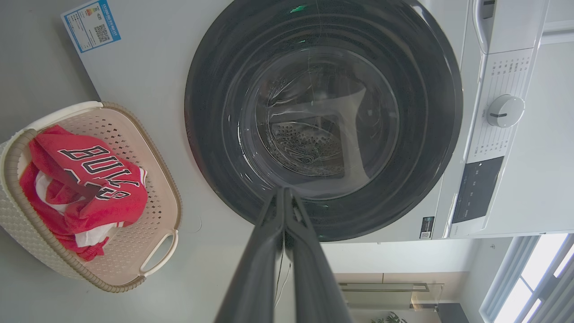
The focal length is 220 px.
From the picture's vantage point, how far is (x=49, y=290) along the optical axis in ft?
1.115

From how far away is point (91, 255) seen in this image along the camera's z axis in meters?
0.349

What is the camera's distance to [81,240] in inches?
12.76

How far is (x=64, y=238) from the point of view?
312 mm

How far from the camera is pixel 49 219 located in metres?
0.288

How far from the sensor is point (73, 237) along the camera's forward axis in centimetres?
32.2
